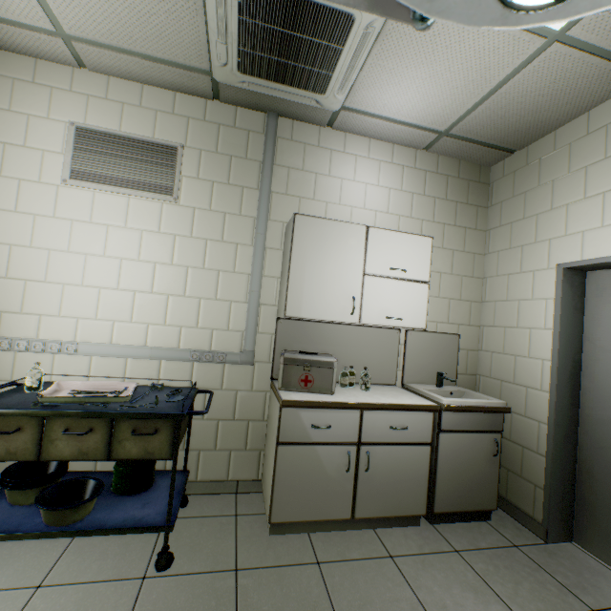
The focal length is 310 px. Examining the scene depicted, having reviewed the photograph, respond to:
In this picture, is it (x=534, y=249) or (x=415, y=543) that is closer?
(x=415, y=543)

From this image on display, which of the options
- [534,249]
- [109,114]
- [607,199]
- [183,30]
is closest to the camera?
[183,30]

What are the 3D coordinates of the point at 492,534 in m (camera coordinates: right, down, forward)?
(1.43, 1.75, 2.34)

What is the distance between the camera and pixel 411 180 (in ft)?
9.91

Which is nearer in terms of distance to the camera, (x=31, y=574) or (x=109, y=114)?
(x=31, y=574)

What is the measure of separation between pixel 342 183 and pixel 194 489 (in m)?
2.94

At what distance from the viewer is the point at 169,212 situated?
2.52m

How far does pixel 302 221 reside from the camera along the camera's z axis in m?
2.34

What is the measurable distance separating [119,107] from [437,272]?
3.14 metres

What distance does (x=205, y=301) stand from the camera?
101 inches

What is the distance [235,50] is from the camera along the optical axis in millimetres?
2006

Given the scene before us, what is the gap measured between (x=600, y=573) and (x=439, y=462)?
114 cm

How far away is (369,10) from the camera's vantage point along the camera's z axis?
1.68ft

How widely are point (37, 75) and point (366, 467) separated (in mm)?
3847

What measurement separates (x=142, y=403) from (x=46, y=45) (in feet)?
8.66

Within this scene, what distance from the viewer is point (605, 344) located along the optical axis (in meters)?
2.27

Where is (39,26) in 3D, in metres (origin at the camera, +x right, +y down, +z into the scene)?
(-1.78, -1.87, 2.05)

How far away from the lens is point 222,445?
8.41 ft

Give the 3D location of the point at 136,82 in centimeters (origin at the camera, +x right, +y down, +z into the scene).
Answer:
(-137, -181, 248)

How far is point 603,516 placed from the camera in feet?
7.14

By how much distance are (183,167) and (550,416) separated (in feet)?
11.6

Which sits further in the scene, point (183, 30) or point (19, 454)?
point (183, 30)

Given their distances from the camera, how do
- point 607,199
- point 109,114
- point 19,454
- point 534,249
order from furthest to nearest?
point 534,249
point 109,114
point 607,199
point 19,454
